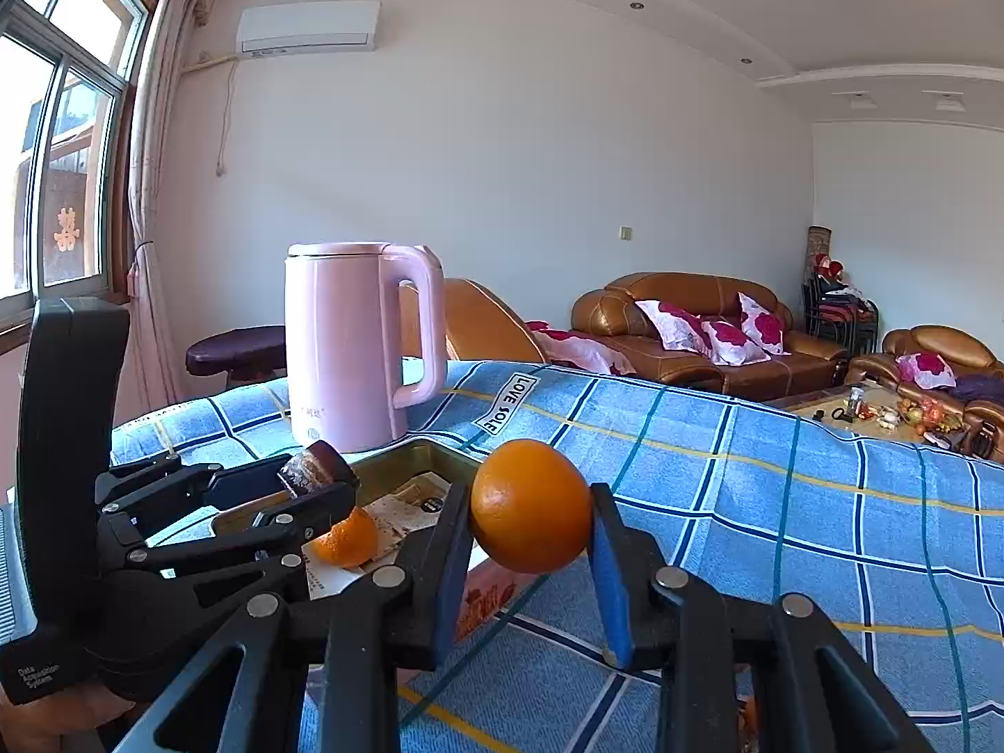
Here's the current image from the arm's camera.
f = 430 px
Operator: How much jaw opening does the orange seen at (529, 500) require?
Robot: ~0.031 meters
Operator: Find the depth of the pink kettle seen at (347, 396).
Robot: ~0.410 meters
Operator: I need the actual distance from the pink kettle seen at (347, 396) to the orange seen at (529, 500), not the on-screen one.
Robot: ~0.356 meters
